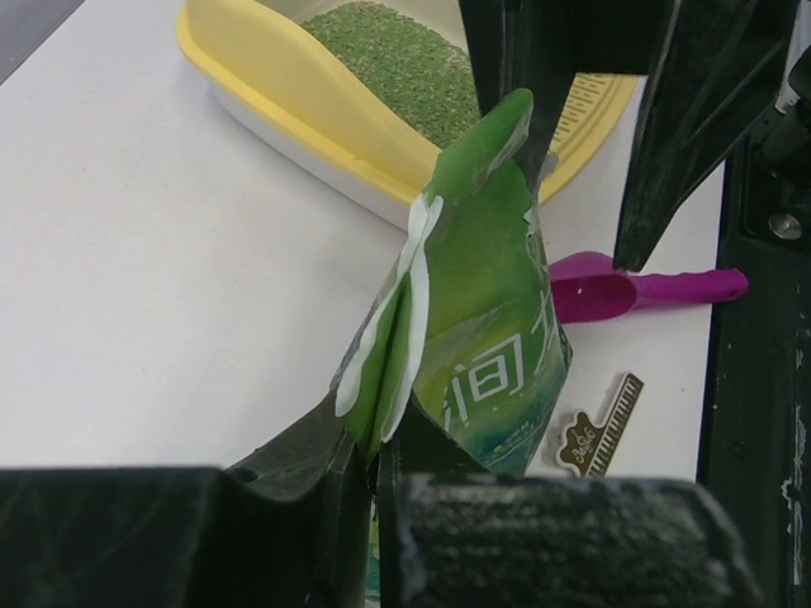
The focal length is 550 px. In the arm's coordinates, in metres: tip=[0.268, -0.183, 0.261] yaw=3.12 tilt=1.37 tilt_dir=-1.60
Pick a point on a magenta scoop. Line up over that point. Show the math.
Magenta scoop: at (598, 291)
Going straight down, the gripper lands at: (381, 371)
Offset right in the picture ~ 0.165 m
Offset up in the picture ~ 0.153 m
Picture right, in the arm's axes = (cos(yaw), sin(yaw)) = (cos(3.12), sin(3.12)) = (-1.000, 0.022)
Picture up, in the arm's axes = (-sin(yaw), cos(yaw)) = (-0.022, -1.000)
Move = offset right * picture right + offset up * picture up = 0.165 * (-1.000, 0.022) + 0.153 * (-0.022, -1.000) = (-0.168, -0.149) m
New position = tip + move = (0.268, -0.183) + (-0.168, -0.149) = (0.100, -0.332) m
Length of the move = sqrt((-0.168)**2 + (-0.149)**2) = 0.225 m
Lined up before moving (within 0.02 m)? 0.225 >= 0.02, so no
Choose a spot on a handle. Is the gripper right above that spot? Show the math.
Handle: at (717, 285)
Going straight down, the gripper lands at: (381, 371)
Offset right in the picture ~ 0.273 m
Offset up in the picture ~ 0.171 m
Picture right, in the arm's axes = (cos(yaw), sin(yaw)) = (cos(3.12), sin(3.12)) = (-1.000, 0.022)
Picture up, in the arm's axes = (-sin(yaw), cos(yaw)) = (-0.022, -1.000)
Move = offset right * picture right + offset up * picture up = 0.273 * (-1.000, 0.022) + 0.171 * (-0.022, -1.000) = (-0.277, -0.165) m
New position = tip + move = (0.268, -0.183) + (-0.277, -0.165) = (-0.009, -0.348) m
Length of the move = sqrt((-0.277)**2 + (-0.165)**2) = 0.322 m
Lined up (within 0.02 m)? 0.322 >= 0.02, so no
